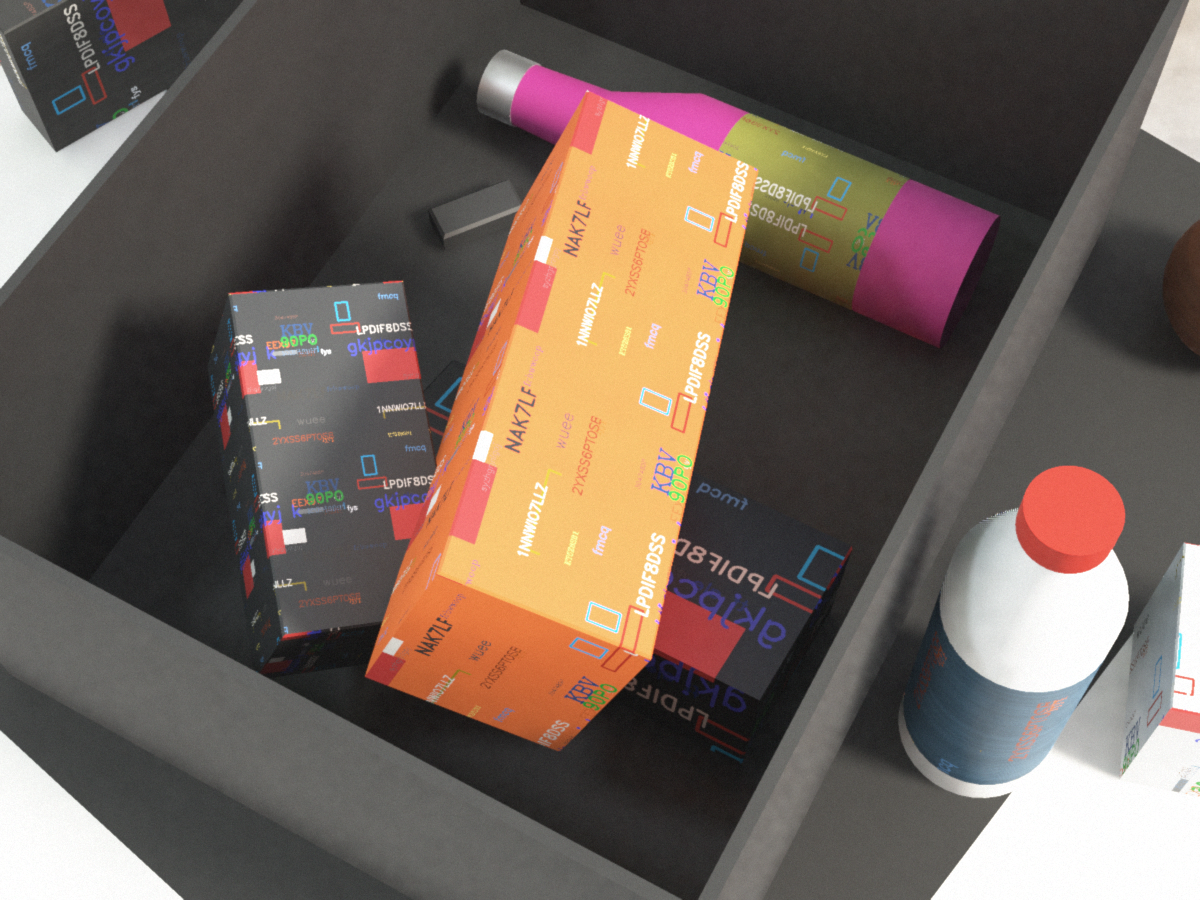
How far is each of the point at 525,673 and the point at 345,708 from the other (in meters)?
0.171

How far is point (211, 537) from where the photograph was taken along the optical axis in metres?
0.741

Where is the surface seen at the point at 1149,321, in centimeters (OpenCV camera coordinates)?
(23.8, -5.6, 78.8)

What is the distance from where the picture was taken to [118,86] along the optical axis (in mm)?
838

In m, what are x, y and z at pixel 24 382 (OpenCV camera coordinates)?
(-0.199, -0.023, 0.629)

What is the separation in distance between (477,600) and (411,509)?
0.091 m

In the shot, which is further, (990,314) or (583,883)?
(990,314)

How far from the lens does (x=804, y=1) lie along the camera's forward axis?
0.777 metres

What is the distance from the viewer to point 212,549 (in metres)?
0.739

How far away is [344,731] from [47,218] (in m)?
0.396

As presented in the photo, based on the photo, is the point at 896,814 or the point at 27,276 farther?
the point at 896,814

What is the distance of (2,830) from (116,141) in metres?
0.329

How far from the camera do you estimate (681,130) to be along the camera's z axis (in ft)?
2.508

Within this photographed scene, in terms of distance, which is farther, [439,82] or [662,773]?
[439,82]

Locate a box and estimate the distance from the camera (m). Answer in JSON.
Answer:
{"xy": [319, 464], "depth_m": 0.605}

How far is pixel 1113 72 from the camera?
28.40 inches

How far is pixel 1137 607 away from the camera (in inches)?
28.46

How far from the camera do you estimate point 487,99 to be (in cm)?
80.5
